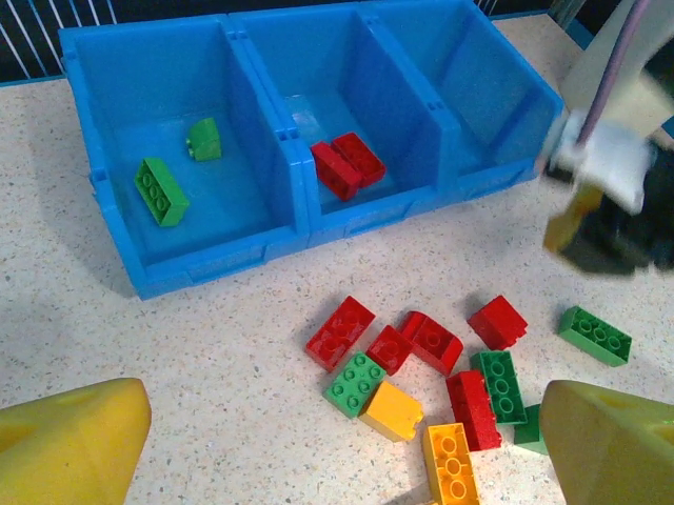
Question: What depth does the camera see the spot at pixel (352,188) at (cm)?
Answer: Roughly 44.1 cm.

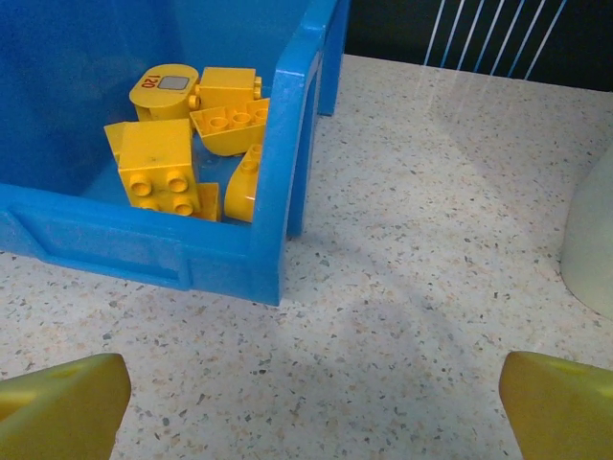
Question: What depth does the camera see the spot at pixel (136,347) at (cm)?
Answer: Roughly 17.1 cm.

